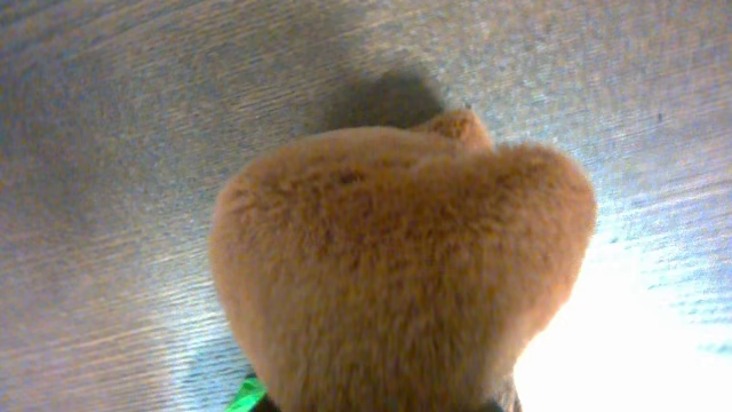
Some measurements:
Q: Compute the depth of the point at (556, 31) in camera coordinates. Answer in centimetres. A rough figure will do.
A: 12 cm.
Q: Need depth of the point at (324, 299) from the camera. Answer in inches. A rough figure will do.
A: 3 in.
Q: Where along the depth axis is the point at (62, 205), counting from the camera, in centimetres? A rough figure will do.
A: 13 cm.
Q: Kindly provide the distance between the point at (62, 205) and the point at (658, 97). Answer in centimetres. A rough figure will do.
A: 21 cm.
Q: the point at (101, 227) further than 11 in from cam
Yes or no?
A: No.
